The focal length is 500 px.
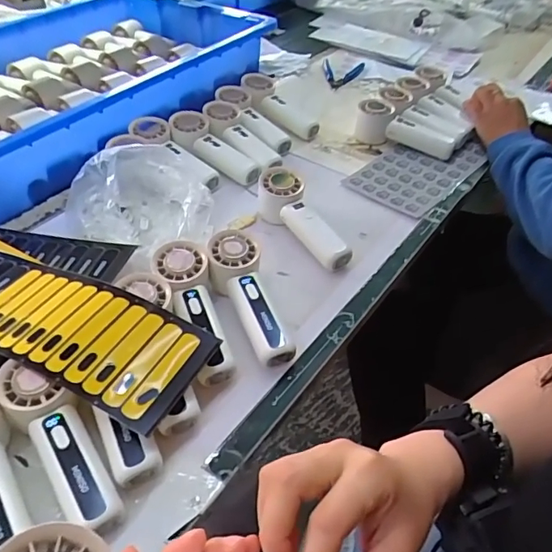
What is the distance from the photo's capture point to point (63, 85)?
35.57 inches

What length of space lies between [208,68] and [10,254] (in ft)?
1.700

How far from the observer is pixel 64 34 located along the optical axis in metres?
1.120

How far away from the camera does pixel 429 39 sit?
1.387 m

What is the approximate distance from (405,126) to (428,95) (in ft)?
0.468

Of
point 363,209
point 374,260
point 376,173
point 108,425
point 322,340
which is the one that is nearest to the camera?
point 108,425

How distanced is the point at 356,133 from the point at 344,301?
39.4 centimetres

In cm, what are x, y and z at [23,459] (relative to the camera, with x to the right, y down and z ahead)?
(-21.0, 15.2, 41.5)

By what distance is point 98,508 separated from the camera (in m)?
0.363

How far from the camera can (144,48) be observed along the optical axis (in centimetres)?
106.2

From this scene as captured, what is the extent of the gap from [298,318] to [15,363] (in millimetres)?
274

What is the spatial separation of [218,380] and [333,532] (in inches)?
9.62

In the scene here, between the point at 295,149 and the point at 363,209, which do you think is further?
the point at 295,149

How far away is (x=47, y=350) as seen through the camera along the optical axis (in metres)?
0.426

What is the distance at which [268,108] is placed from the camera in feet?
2.843

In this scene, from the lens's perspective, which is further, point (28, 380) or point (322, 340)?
point (322, 340)

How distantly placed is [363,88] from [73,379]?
0.905 metres

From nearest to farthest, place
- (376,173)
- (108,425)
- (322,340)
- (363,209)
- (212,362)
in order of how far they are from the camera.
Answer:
(108,425) < (212,362) < (322,340) < (363,209) < (376,173)

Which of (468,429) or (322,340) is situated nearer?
(468,429)

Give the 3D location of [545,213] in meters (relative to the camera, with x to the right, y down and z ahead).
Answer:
(0.363, -0.084, 0.671)

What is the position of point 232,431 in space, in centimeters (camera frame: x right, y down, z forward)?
(-3.9, 13.9, 44.4)

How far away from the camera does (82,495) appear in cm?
36.8

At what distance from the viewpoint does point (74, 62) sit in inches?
39.55
